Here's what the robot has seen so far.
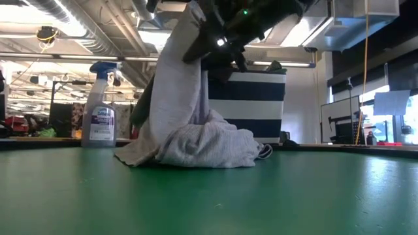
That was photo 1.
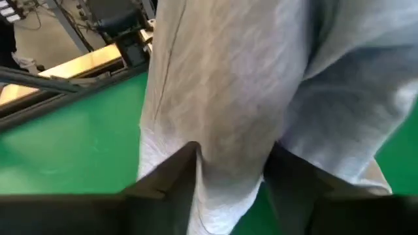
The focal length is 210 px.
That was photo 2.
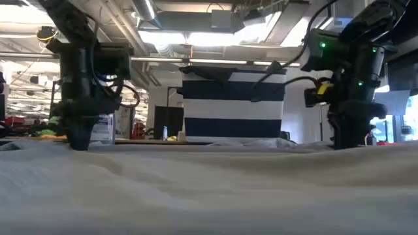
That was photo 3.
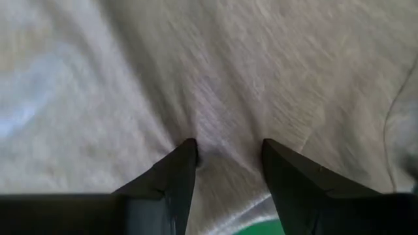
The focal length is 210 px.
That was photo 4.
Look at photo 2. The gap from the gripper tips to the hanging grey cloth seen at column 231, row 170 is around 0.9 cm.
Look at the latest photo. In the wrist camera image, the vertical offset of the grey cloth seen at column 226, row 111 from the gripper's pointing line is 2.2 cm up.
